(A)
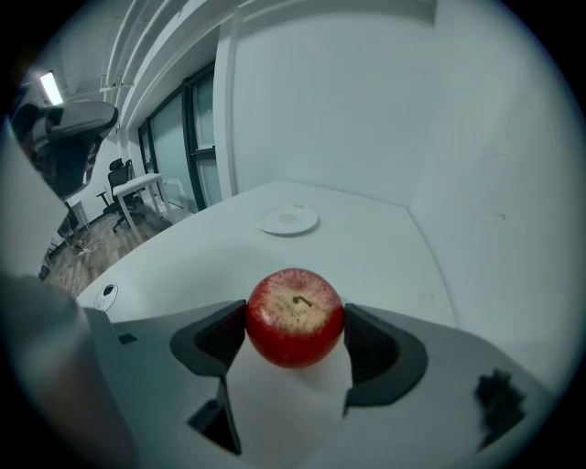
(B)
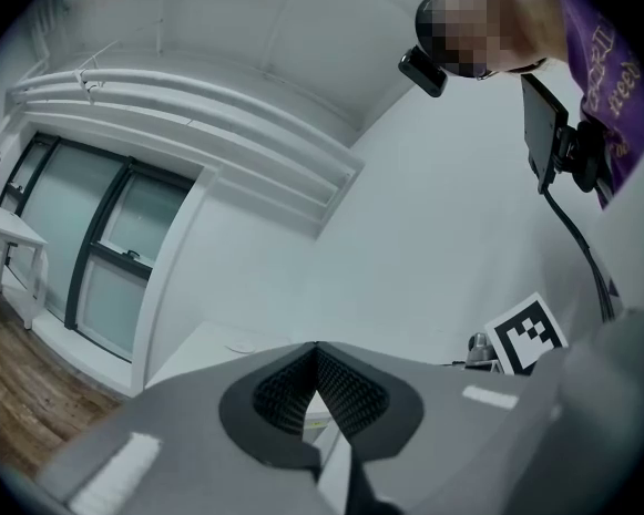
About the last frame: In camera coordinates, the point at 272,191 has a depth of 1.259m.
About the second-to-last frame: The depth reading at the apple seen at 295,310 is 0.070m.
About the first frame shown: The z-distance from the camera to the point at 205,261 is 0.211m.
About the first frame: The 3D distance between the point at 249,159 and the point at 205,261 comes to 0.666m.
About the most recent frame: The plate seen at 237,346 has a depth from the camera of 0.681m.
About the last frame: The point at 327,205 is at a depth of 1.444m.
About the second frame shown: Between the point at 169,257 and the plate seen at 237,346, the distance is 0.722m.
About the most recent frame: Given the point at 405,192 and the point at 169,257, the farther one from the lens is the point at 169,257.
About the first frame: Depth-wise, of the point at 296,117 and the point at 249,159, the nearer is the point at 296,117.
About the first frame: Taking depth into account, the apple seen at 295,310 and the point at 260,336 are 0.025m apart.
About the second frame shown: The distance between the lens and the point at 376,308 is 0.590m.
